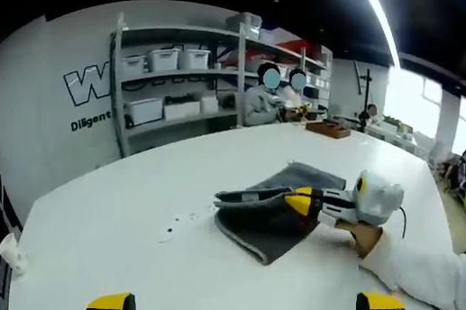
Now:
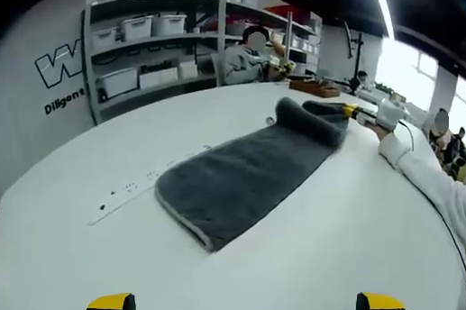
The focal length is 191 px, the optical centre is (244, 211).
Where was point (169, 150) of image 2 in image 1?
[218, 189]
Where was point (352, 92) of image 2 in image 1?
[362, 128]
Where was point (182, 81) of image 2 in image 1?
[204, 115]
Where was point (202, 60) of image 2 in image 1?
[222, 96]
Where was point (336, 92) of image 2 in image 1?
[347, 132]
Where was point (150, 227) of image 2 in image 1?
[218, 247]
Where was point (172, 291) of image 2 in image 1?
[242, 289]
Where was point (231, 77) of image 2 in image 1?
[251, 118]
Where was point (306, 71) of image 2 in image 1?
[318, 106]
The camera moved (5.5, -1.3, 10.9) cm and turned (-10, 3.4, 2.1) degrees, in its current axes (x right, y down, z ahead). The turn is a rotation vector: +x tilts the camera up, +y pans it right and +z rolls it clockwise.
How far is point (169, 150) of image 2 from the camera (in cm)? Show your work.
Same point in image 1: (218, 189)
Lens distortion: too large to triangulate
Depth ≈ 35.7 cm
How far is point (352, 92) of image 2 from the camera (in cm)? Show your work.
Same point in image 1: (362, 128)
Lens distortion: too large to triangulate
Depth ≈ 145.5 cm
